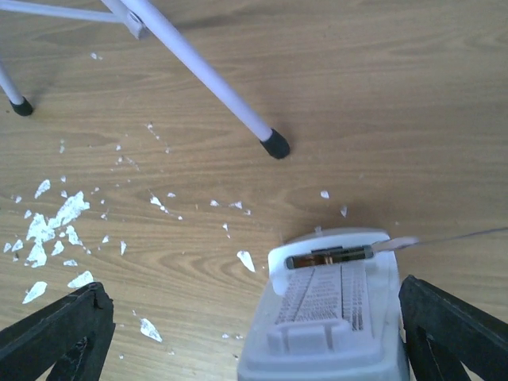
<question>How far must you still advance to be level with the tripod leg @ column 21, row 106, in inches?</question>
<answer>Roughly 12.5 in</answer>
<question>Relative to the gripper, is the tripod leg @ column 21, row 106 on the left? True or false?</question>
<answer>True</answer>
